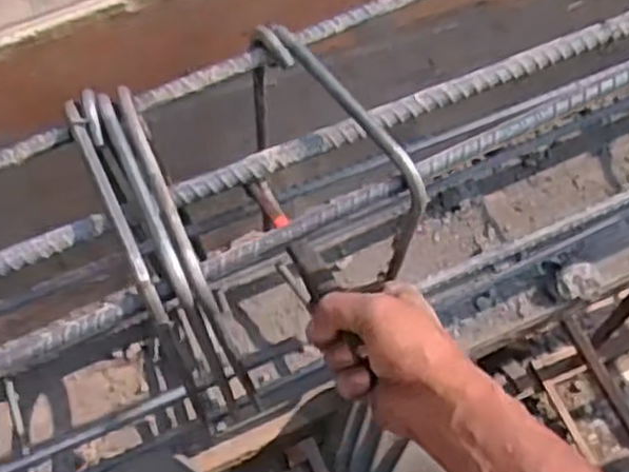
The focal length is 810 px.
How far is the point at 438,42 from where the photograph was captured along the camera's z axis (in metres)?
0.676

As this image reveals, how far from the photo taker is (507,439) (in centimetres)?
44.8

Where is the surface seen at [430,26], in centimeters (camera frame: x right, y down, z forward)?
(9.3, -16.8, 64.8)

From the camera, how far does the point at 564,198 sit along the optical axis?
850 mm

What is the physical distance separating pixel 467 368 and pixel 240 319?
0.382m

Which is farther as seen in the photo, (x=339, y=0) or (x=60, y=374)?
(x=60, y=374)

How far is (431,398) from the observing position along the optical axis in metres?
0.477

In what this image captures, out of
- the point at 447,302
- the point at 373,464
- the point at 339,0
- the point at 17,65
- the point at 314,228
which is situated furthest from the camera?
the point at 447,302

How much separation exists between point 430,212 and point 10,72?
1.541ft

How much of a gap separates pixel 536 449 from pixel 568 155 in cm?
50.1

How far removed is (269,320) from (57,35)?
0.405 metres

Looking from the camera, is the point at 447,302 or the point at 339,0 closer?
the point at 339,0

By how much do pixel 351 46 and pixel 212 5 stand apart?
5.73 inches

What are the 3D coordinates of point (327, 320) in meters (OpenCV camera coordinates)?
(0.008, 0.053, 0.511)

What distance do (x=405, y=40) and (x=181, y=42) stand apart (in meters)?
0.206

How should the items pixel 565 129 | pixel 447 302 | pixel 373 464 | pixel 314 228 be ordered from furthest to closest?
1. pixel 565 129
2. pixel 447 302
3. pixel 373 464
4. pixel 314 228

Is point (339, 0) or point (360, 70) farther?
point (360, 70)

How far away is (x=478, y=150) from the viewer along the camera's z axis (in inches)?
17.91

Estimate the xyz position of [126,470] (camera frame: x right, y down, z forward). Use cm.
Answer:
(-15.5, 19.3, 67.2)

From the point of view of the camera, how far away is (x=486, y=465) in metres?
0.451

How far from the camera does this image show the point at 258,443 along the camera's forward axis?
77.0 cm

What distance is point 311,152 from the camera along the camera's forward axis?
1.567 feet

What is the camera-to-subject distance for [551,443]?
43.9cm
